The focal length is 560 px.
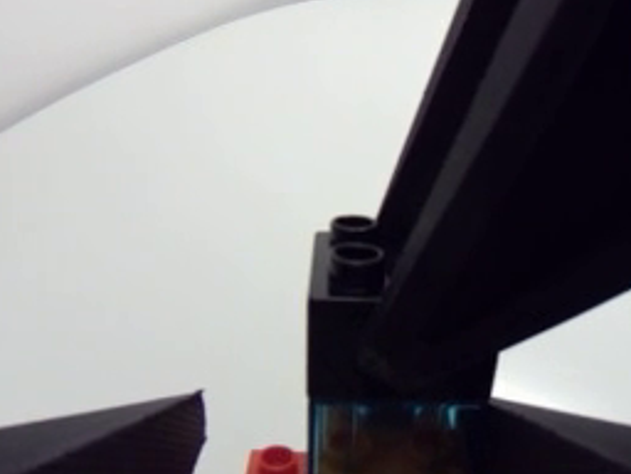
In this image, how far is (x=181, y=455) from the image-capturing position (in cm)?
10.2

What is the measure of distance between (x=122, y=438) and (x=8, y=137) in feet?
1.808

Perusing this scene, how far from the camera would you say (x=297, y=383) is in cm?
28.8

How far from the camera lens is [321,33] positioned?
653 millimetres

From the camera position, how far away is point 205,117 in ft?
1.672

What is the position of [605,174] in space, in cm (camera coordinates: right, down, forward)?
(3.5, -0.8, 6.1)

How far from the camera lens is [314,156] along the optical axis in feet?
1.473

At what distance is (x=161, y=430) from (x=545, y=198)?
7.5cm

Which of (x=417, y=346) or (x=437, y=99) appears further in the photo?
(x=437, y=99)

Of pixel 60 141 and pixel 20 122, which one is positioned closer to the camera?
pixel 60 141

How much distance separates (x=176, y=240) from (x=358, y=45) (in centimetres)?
35.5

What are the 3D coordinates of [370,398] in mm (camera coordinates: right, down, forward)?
(9, 27, 90)

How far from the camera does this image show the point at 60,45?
1.847ft

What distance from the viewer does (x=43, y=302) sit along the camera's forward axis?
1.123 feet

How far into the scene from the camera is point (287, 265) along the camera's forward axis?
0.357 meters

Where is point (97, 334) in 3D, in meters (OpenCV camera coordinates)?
(-0.134, 0.059, 0.321)

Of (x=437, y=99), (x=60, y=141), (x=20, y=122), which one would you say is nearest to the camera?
(x=437, y=99)

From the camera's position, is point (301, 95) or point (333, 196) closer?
point (333, 196)

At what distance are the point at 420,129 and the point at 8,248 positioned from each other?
0.383 metres

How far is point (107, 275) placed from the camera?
0.359 metres

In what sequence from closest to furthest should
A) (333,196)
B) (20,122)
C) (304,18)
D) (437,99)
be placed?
(437,99) < (333,196) < (20,122) < (304,18)

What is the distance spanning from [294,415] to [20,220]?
0.287 metres

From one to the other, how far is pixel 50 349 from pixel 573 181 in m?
0.326
